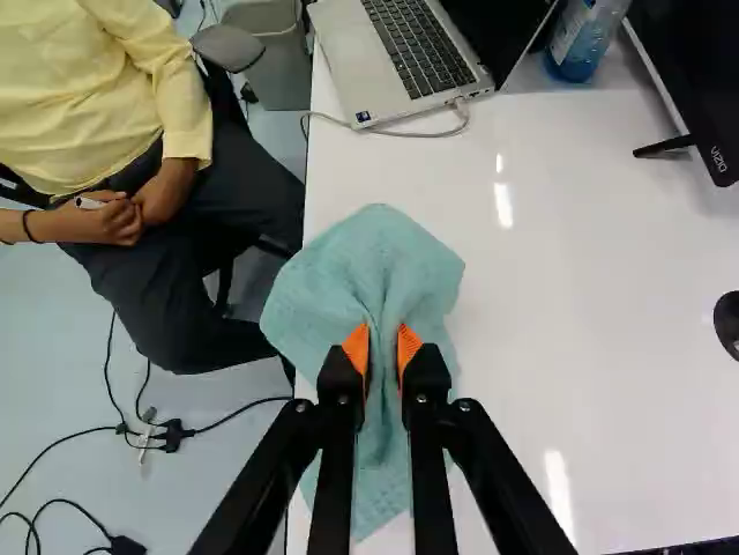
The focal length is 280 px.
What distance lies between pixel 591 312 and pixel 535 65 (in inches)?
15.79

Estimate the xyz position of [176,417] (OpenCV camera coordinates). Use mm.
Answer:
(-763, 489, 1024)

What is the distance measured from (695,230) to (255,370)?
3.945 ft

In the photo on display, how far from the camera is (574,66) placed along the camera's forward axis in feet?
1.287

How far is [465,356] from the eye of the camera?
0.289 m

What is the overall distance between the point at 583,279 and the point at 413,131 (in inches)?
11.57

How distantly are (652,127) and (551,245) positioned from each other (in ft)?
0.851

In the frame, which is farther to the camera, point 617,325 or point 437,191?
point 437,191

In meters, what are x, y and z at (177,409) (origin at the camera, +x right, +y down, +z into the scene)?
(-0.765, 0.463, 1.034)

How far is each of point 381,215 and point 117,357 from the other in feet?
4.748

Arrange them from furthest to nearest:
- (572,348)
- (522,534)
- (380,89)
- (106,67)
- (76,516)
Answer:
(76,516) > (106,67) > (380,89) > (572,348) > (522,534)

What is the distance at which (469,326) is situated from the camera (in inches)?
11.81

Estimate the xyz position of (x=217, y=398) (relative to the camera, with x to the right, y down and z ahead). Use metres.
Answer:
(-0.613, 0.419, 1.040)

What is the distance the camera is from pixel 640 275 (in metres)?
0.308

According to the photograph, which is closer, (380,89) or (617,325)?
(617,325)

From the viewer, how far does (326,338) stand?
189 mm

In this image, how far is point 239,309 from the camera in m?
1.159

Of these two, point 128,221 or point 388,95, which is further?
point 128,221

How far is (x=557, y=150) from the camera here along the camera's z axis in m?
0.373

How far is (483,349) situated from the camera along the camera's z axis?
0.291 metres

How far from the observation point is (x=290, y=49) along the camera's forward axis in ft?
3.903

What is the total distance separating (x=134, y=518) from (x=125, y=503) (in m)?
0.064

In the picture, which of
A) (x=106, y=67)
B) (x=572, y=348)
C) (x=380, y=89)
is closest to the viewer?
(x=572, y=348)
